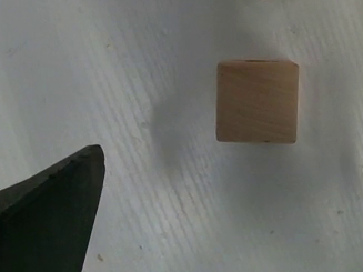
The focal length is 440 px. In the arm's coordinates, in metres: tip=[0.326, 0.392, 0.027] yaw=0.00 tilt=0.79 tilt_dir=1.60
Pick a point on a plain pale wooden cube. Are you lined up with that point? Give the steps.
Plain pale wooden cube: pixel (256, 101)
Spot straight below the gripper: (238, 137)
Offset right in the image ≈ 0.007 m
Offset up in the image ≈ 0.013 m
Image right, in the arm's axes = (cos(yaw), sin(yaw)) = (cos(0.00), sin(0.00)) = (1.000, 0.000)
Image up, in the arm's axes = (-sin(yaw), cos(yaw)) = (0.000, 1.000)
Move = offset right * image right + offset up * image up = 0.007 * (1.000, 0.000) + 0.013 * (0.000, 1.000) = (0.007, 0.013) m
New position = tip + move = (0.326, 0.392) + (0.007, 0.013) = (0.333, 0.405) m
Distance to move = sqrt(0.007^2 + 0.013^2) = 0.015 m
Lined up (within 0.02 m)? 0.015 < 0.02, so yes
